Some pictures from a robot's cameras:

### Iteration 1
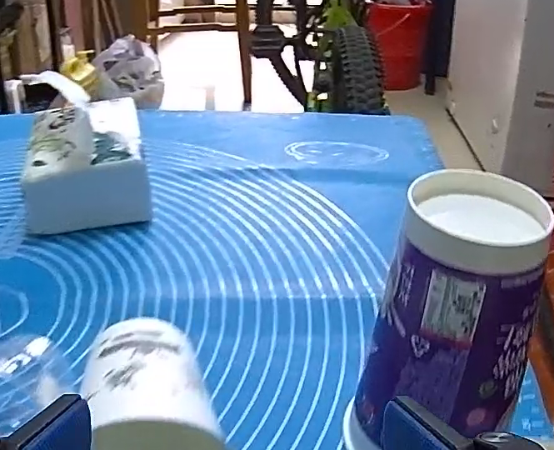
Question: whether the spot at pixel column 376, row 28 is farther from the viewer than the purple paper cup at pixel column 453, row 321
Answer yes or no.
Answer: Yes.

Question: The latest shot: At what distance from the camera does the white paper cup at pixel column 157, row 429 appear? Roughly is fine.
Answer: 8 inches.


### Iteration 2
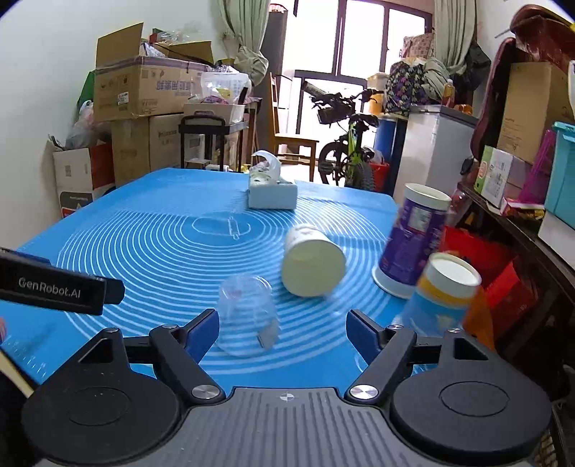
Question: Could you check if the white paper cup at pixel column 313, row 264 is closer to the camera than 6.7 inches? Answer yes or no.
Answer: No.


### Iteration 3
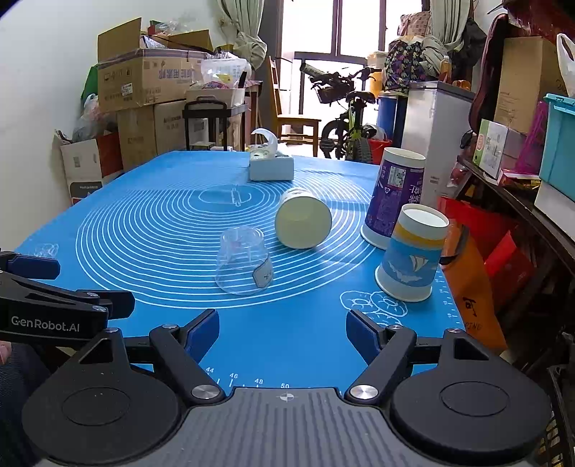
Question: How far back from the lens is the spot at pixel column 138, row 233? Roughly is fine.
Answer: 14 inches.

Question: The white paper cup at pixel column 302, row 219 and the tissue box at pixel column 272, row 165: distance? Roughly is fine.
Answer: 10 inches.

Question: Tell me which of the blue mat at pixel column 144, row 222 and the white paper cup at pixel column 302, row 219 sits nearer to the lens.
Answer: The white paper cup.

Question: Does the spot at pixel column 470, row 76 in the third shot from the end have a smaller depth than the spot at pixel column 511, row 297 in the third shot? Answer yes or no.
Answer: No.

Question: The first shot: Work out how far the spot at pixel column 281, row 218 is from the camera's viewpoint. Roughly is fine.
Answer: 17 inches.

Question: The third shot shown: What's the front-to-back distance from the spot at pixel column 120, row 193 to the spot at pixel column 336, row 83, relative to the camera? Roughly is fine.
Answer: 34 inches.

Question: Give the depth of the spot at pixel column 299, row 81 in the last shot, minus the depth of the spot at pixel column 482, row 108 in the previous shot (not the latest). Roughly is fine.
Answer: 69 inches.

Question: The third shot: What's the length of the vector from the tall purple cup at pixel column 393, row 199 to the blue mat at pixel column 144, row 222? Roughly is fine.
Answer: 14 inches.

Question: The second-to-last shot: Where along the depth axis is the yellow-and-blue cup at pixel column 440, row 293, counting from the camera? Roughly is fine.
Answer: 8 inches.

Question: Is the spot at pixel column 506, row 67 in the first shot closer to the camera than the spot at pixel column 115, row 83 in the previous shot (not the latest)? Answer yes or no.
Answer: No.

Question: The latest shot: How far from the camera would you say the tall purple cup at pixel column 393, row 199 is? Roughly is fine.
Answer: 12 inches.

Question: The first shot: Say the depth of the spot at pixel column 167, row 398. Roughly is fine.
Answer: 8 inches.

